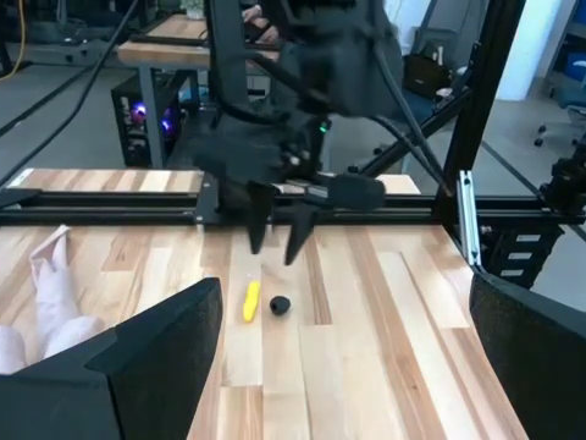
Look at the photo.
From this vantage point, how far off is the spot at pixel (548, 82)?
Somewhere near 4.422 metres.
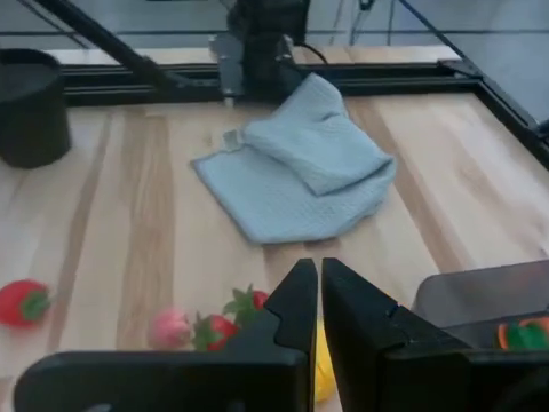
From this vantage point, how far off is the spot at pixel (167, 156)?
Somewhere near 0.473 metres.
